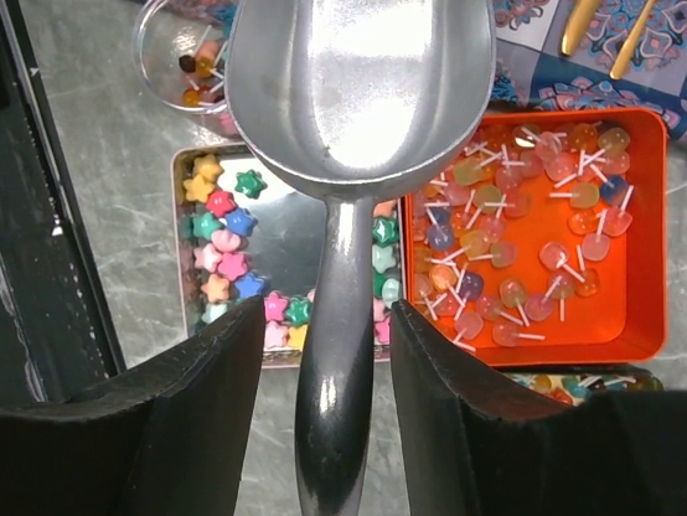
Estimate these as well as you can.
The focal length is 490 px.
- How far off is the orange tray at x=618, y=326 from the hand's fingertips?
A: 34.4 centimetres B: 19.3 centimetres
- A
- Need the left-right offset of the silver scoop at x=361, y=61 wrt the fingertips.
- 1.1 centimetres to the right
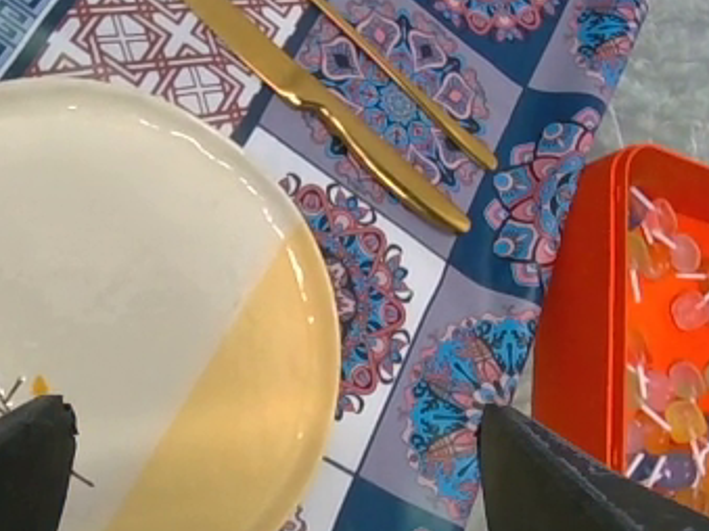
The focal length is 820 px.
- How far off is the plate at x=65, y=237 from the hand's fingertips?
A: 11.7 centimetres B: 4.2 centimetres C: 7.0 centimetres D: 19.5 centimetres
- D
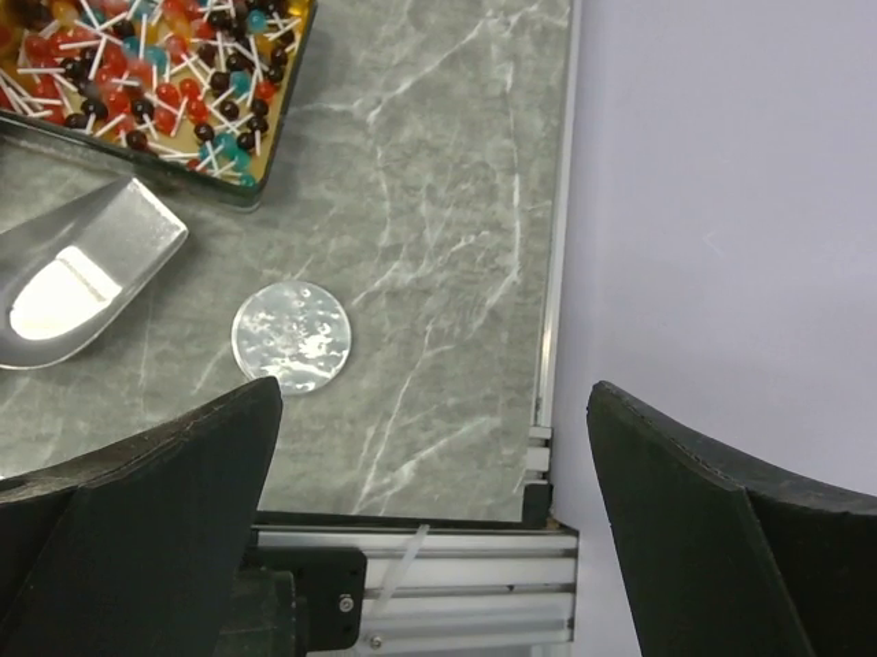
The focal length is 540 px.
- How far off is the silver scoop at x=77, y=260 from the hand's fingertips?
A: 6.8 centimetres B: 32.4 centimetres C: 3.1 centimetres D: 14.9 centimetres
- B
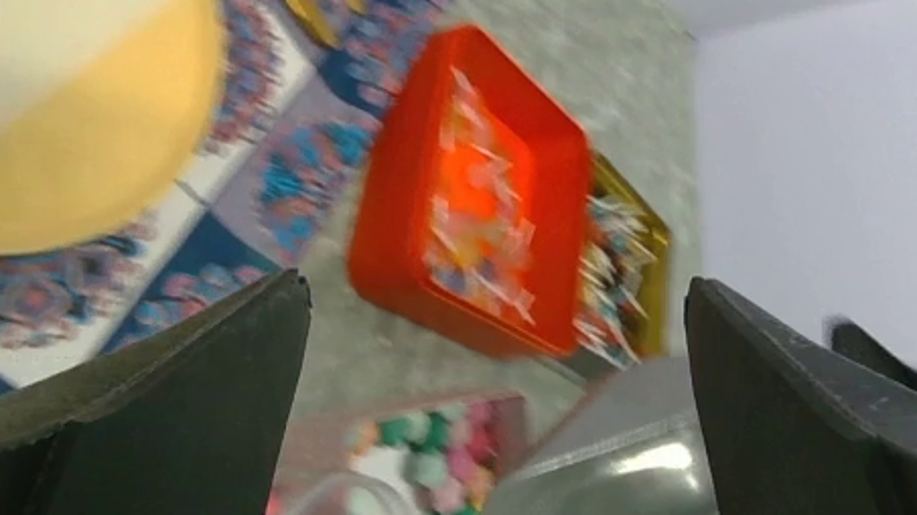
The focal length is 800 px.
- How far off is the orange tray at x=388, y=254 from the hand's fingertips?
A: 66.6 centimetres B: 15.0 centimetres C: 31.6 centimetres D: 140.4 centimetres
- C
